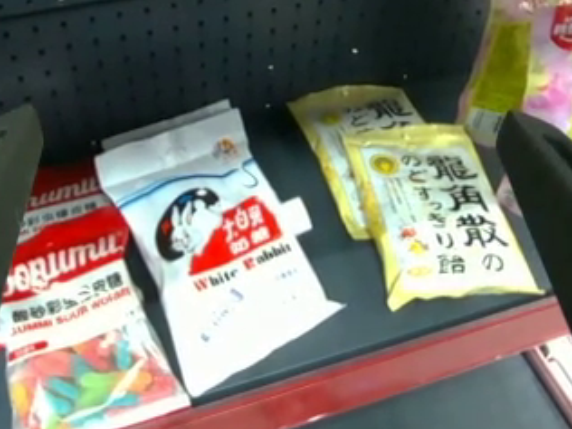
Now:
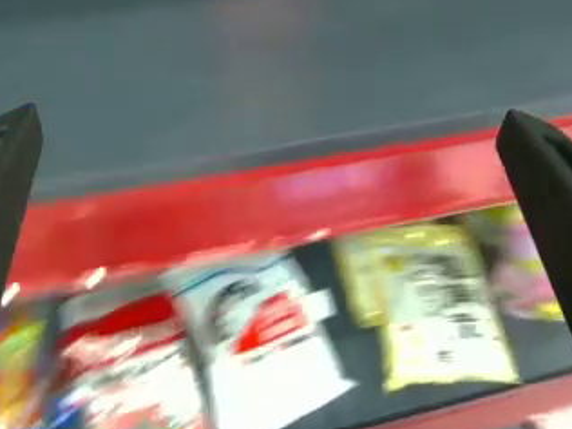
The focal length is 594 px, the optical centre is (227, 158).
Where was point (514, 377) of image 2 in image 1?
[537, 286]
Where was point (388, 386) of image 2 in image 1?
[391, 302]
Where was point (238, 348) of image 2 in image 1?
[195, 268]
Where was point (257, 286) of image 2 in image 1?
[219, 195]
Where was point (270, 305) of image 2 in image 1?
[237, 214]
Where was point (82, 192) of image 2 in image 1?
out of view
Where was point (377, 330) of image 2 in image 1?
[368, 243]
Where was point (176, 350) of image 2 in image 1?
[116, 272]
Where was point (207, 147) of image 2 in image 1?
out of view
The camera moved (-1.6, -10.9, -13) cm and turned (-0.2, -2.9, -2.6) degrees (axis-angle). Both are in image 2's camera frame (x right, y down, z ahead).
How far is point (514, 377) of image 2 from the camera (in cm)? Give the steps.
In image 1: (537, 286)
Lens distortion: small
Corrected for the turn = (537, 286) rotated by (0.2, 2.9, 2.6) degrees = (570, 302)
Shift in y = 302 - 377 = -75 px
Pixels from centre = 302 - 158 = 144 px
Depth = (focal length · move down - pixels from centre · move ahead) / shift = (594 · (-10.9) - 144 · (-13)) / (-75) = (-6474.6 - (-1872)) / (-75) = -4602.6 / (-75) = 61.4 cm
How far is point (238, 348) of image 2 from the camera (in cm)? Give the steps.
In image 1: (195, 268)
Lens distortion: small
Corrected for the turn = (195, 268) rotated by (0.2, 2.9, 2.6) degrees = (220, 265)
Shift in y = 265 - 348 = -83 px
Pixels from centre = 265 - 158 = 107 px
Depth = (focal length · move down - pixels from centre · move ahead) / shift = (594 · (-10.9) - 107 · (-13)) / (-83) = (-6474.6 - (-1391)) / (-83) = -5083.6 / (-83) = 61.2 cm
